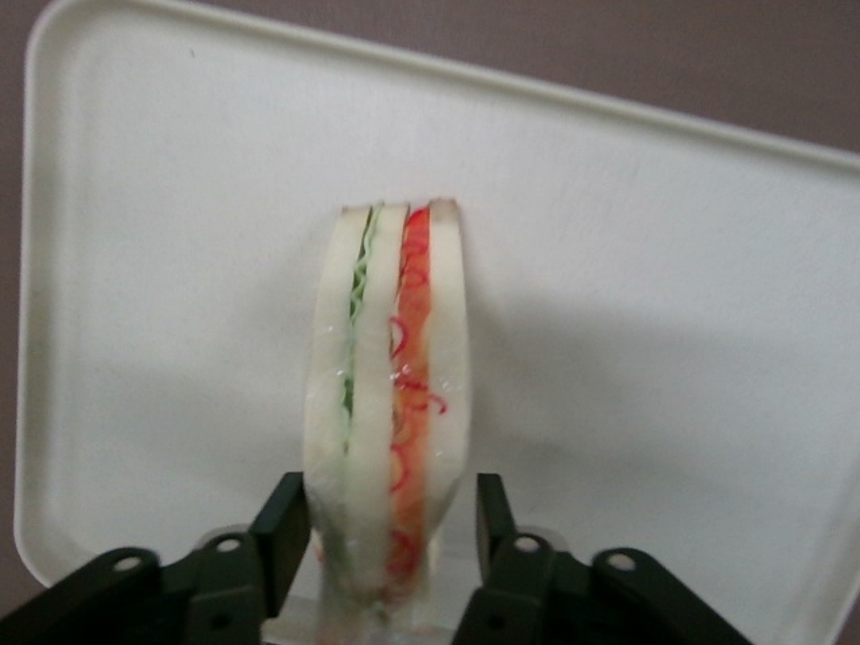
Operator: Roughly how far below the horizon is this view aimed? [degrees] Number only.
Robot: 77
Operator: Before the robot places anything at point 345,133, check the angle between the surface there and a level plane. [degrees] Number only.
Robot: 0
